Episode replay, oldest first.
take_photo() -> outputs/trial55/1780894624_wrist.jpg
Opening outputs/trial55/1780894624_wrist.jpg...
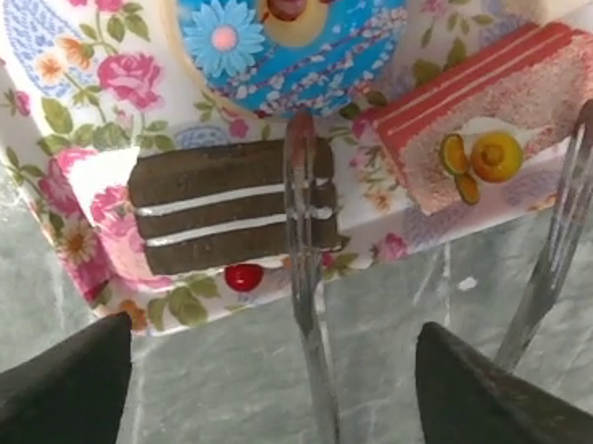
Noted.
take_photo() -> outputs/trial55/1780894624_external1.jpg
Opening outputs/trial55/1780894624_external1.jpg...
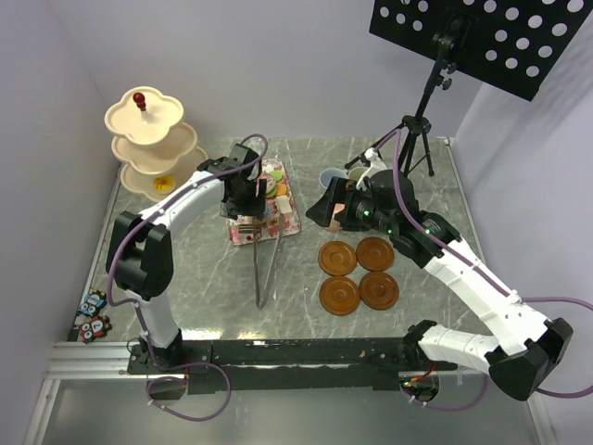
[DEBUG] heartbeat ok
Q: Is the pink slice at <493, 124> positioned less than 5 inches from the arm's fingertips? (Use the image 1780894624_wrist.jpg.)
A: yes
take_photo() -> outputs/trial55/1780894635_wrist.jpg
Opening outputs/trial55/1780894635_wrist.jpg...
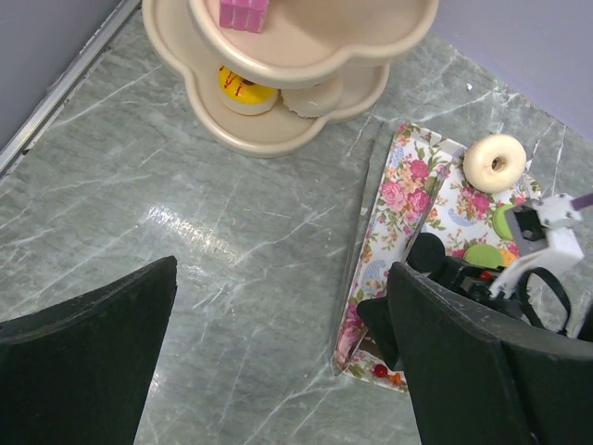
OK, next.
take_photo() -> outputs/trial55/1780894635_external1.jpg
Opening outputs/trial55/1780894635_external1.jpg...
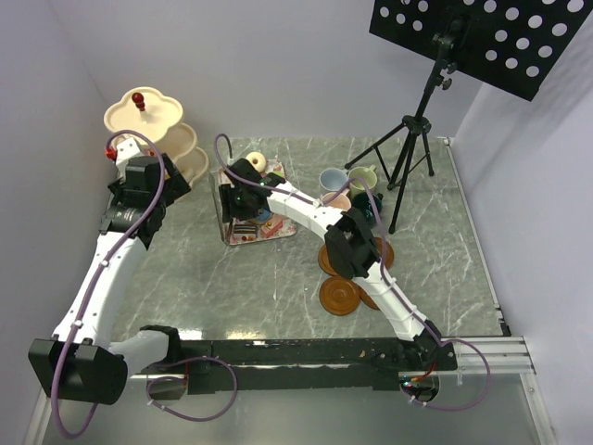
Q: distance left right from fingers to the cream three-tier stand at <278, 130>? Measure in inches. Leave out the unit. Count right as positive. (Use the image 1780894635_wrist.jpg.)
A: -0.6
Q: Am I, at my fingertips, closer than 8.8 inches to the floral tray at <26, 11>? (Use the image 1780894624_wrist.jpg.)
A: yes
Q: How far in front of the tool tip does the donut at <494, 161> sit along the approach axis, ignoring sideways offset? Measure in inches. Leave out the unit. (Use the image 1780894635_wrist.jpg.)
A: 10.2
